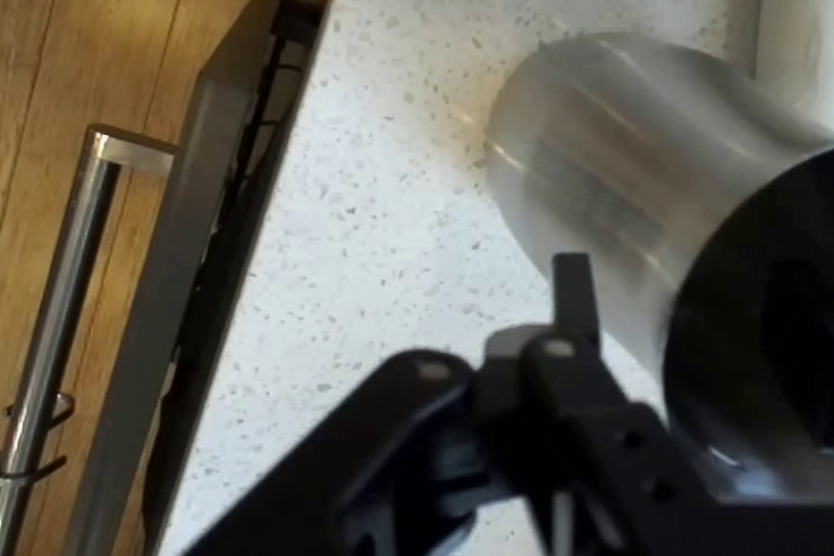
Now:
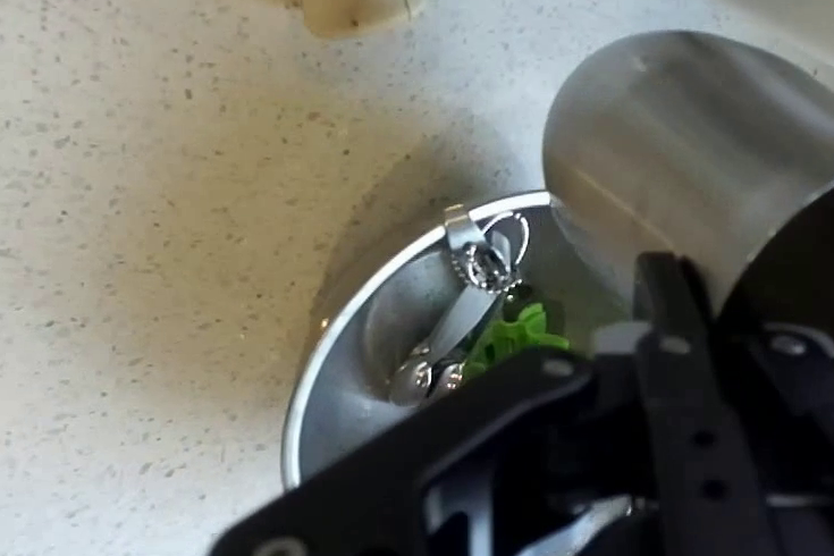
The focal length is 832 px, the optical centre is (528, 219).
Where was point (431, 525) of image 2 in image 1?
on the gripper
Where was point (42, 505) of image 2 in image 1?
out of view
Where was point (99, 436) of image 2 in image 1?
out of view
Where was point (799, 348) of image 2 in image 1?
on the gripper
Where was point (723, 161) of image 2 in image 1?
moved
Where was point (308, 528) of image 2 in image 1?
on the gripper
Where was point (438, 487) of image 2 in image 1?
on the gripper
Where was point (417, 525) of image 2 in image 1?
on the gripper
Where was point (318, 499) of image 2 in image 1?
on the gripper
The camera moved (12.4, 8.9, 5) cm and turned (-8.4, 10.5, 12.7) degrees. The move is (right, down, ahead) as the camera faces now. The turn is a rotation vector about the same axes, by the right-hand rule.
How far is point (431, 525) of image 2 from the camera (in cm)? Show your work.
In image 1: it moves with the camera, so can't triangulate
Depth by eye ≈ 9.4 cm
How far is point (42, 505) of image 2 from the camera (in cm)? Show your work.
In image 1: out of view, so can't triangulate
Depth by eye ≈ 35.0 cm
